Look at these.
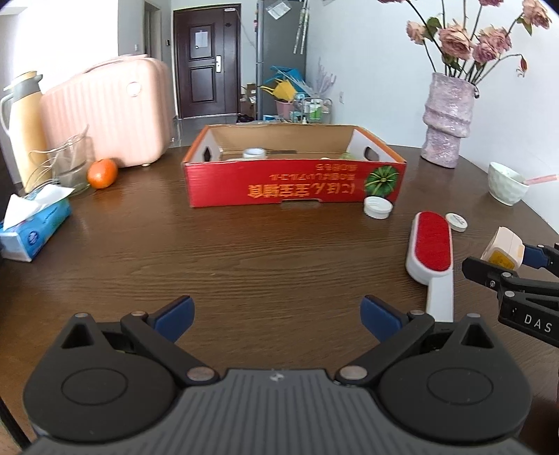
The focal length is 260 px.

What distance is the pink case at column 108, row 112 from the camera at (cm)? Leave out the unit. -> 39.9
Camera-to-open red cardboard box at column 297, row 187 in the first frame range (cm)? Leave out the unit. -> 36.1
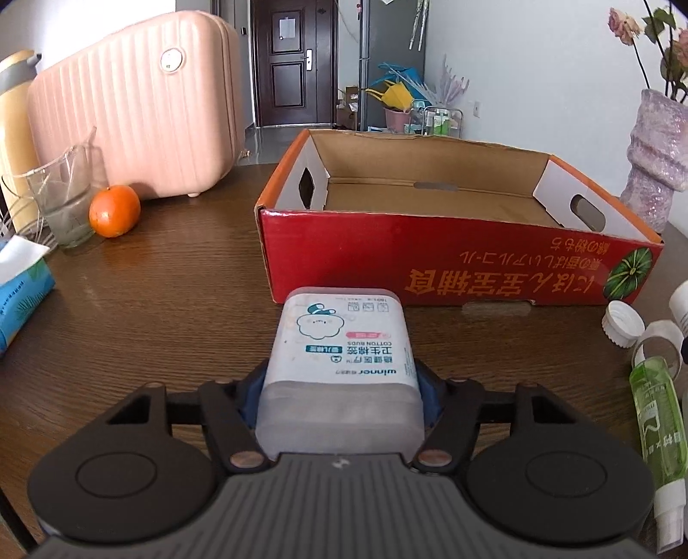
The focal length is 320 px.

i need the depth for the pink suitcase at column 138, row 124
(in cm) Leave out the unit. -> 27.6
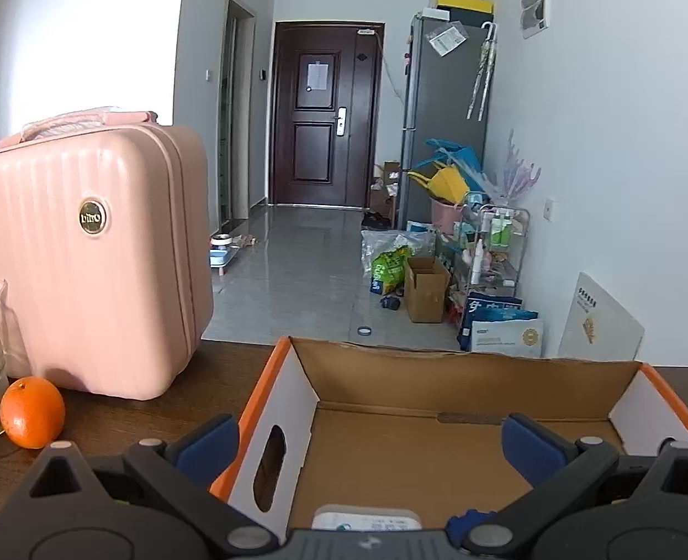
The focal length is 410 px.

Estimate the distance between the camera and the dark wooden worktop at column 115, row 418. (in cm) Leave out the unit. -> 31.0
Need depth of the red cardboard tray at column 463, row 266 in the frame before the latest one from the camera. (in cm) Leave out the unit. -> 18.6
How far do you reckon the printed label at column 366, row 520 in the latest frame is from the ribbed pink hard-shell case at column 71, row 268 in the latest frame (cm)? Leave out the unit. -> 27.4
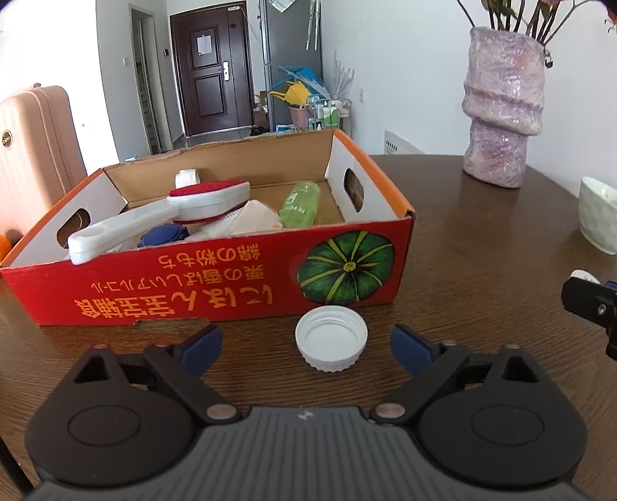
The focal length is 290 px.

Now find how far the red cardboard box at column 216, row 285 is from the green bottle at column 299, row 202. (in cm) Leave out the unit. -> 12.3
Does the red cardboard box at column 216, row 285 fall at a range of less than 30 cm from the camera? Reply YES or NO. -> YES
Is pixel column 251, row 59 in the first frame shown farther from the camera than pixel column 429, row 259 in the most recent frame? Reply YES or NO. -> YES
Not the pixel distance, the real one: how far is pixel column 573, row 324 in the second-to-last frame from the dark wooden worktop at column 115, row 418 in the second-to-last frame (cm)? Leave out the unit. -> 135.4
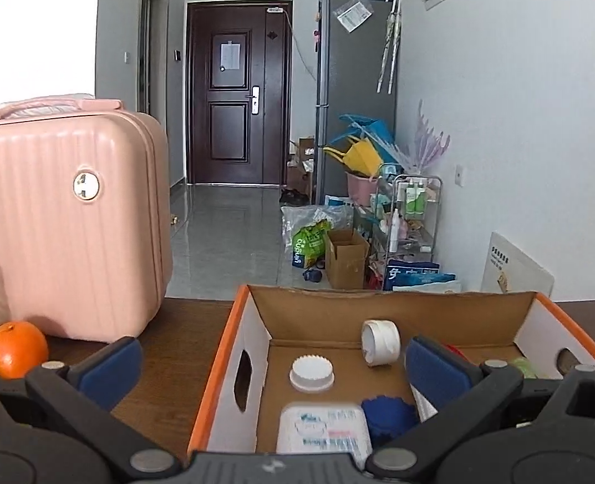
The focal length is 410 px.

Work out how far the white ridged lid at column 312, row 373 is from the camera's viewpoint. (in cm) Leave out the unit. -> 35.7
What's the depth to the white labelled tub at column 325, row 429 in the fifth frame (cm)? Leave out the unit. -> 25.6
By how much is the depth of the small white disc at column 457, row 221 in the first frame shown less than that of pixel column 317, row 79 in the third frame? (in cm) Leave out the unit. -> 372.4
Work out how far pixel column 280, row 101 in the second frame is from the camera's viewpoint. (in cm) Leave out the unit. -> 387.4
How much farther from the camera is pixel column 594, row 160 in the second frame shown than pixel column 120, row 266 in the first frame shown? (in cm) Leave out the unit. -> 42.0
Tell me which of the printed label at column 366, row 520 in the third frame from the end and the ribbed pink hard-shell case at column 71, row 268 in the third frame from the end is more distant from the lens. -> ribbed pink hard-shell case
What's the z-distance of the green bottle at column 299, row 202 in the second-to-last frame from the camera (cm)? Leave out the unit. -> 25.7
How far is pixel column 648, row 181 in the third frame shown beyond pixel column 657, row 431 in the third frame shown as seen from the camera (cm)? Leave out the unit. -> 62.9
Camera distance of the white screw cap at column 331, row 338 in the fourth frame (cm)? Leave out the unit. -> 15.6
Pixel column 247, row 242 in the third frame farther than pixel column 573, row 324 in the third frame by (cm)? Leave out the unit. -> 199.0
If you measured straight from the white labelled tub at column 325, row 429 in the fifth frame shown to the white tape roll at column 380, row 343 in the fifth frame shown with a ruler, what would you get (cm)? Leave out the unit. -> 13.7
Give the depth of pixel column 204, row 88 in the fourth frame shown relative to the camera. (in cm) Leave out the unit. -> 362.6
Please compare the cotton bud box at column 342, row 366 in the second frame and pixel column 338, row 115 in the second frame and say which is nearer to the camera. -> cotton bud box at column 342, row 366 in the second frame
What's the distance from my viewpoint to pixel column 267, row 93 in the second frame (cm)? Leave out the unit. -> 378.8
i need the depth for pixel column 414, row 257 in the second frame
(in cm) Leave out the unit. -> 18.3
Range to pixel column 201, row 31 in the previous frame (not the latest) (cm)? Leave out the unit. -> 305.6
